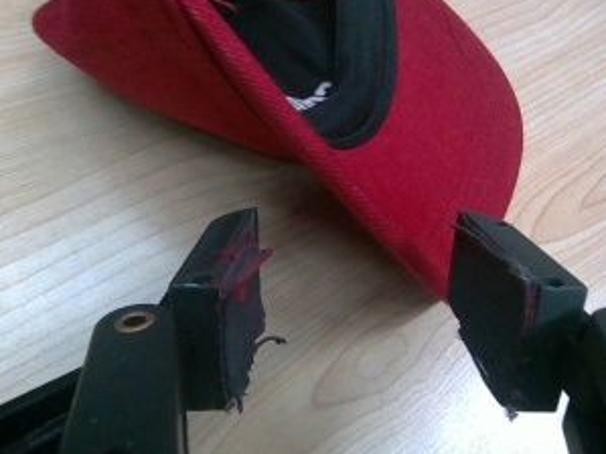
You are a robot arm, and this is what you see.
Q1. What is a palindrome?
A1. A palindrome is a word or phrase that reads the same forwards and backwards, such as "level".

Q2. What's the range from the camera to the spot at pixel column 315, row 296 in centimetres?
A2. Its depth is about 18.0 cm.

Q3. The spot at pixel column 572, row 84 closer than the red cap at column 414, row 118? Return a boolean.
A3. false

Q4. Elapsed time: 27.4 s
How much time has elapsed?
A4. 27.4 seconds

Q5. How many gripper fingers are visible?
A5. Two gripper fingers are visible.

Q6. how far apart the spot at pixel column 373, row 450 and the spot at pixel column 230, row 432
In centimetres, please.
A6. They're about 5.2 cm apart.

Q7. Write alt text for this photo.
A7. A red cap rests on a light wood-grain surface in front of a worn black robotic gripper.

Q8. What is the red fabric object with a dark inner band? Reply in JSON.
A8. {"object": "cap"}

Q9. Estimate the real-world distance between the red cap at column 414, row 118 and the spot at pixel column 223, row 351. In centimetres, please.
A9. Around 15.6 cm, point to point.

